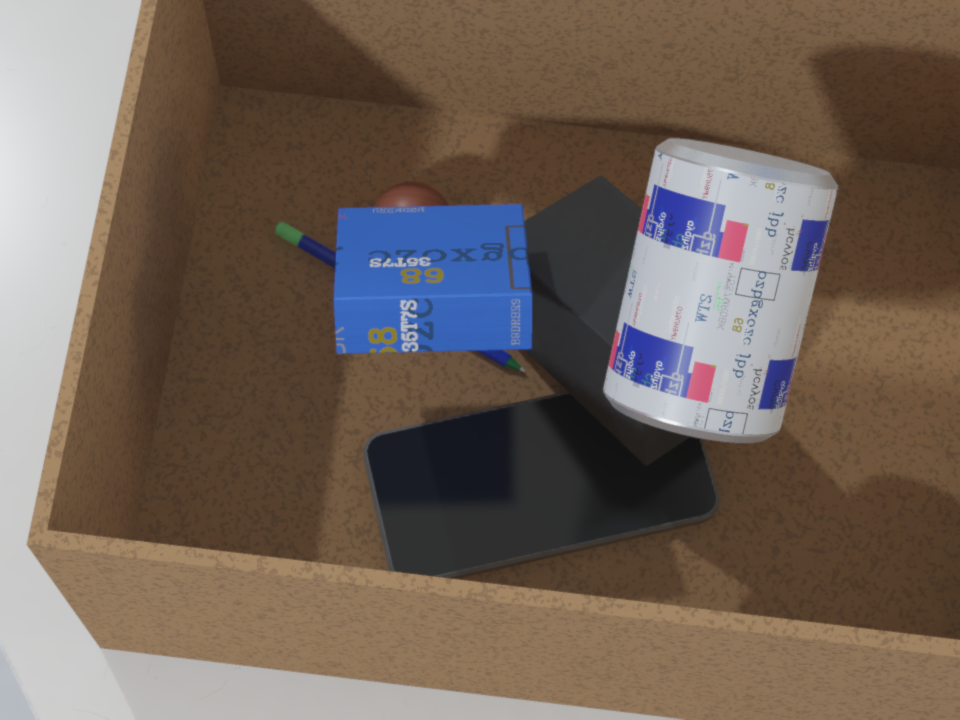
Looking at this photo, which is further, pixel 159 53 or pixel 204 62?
pixel 204 62

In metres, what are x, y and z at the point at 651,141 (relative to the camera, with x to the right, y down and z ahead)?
(0.087, -0.110, 0.998)

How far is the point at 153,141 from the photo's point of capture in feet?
2.810

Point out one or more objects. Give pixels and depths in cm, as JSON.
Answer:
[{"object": "box", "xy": [432, 279], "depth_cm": 82.3}, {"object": "phone", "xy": [524, 488], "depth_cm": 92.1}]

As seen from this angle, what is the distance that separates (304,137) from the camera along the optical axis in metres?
0.995

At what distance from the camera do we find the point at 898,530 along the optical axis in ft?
3.034

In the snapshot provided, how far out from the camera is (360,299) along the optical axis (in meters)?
0.812

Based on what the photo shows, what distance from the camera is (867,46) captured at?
0.898 m

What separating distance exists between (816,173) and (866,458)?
0.687ft

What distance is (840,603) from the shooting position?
91.2cm

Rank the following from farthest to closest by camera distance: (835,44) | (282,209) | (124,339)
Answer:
(282,209) > (835,44) > (124,339)

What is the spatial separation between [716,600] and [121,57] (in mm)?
409

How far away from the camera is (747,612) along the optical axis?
0.909 m

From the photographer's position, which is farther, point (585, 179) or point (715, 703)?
point (585, 179)

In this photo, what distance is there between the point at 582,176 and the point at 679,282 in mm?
230

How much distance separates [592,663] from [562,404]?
16.1cm

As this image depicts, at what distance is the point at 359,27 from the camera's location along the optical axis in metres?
0.936

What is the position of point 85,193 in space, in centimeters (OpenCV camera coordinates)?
(-19.7, -8.3, 98.5)
